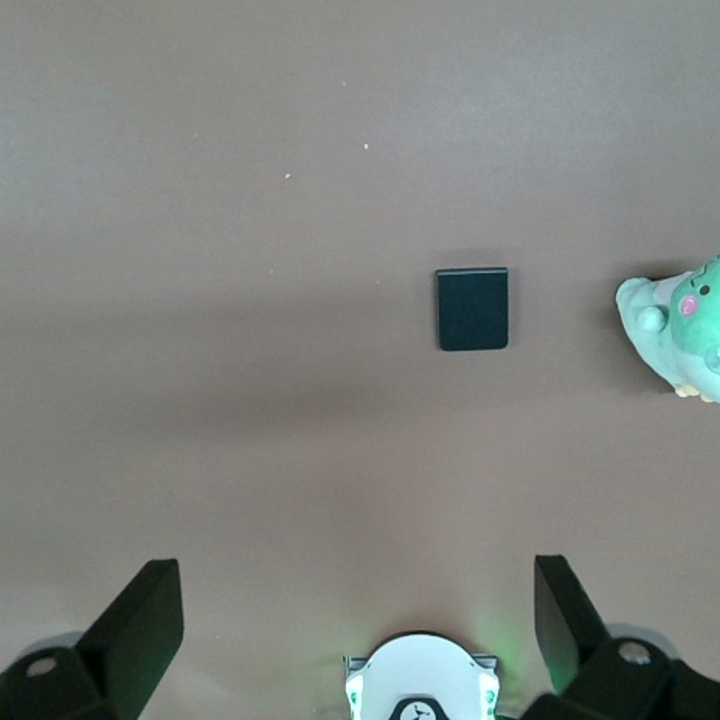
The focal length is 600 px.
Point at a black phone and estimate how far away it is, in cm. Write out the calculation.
Pixel: (474, 309)
Opposite edges: (471, 269), (471, 349)
Span in the image = 349 - 269 = 80 px
Real span: about 8.3 cm
Depth = focal length * real span / span in the image = 600 * 8.3 / 80 = 62.2 cm
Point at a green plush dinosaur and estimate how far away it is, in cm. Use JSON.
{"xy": [719, 328], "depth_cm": 44.9}
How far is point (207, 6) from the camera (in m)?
0.561
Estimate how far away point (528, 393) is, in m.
0.645
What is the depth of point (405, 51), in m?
0.564
